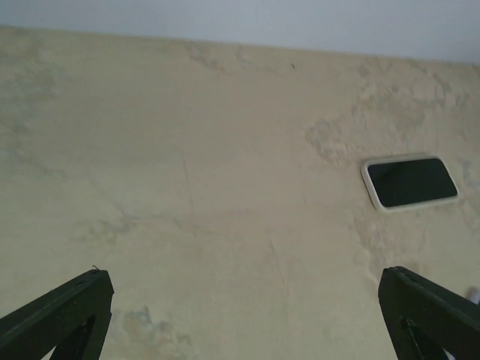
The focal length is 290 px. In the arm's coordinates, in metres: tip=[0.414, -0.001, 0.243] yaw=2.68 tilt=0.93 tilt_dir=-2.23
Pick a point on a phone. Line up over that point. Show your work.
Phone: at (400, 183)
Going straight down, the gripper lands at: (191, 312)
Offset right in the picture ≈ 0.285 m
Offset up in the picture ≈ 0.168 m
Picture right, in the arm's axes = (cos(yaw), sin(yaw)) = (cos(2.68), sin(2.68)) = (-0.895, 0.445)
Picture up, in the arm's axes = (-sin(yaw), cos(yaw)) = (-0.445, -0.895)
Move = offset right × picture right + offset up × picture up = 0.285 × (-0.895, 0.445) + 0.168 × (-0.445, -0.895) = (-0.330, -0.024) m
Goal = tip + move = (0.414, -0.001) + (-0.330, -0.024) = (0.084, -0.025) m
Distance to move = √((-0.330)² + (-0.024)²) = 0.331 m
Lined up before moving (within 0.02 m)? 0.331 ≥ 0.02, so no
